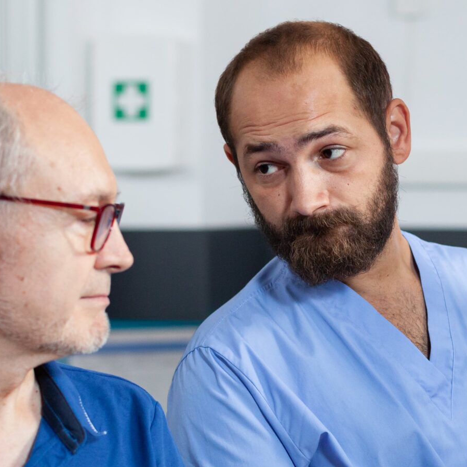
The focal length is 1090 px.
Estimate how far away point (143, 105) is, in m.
3.01
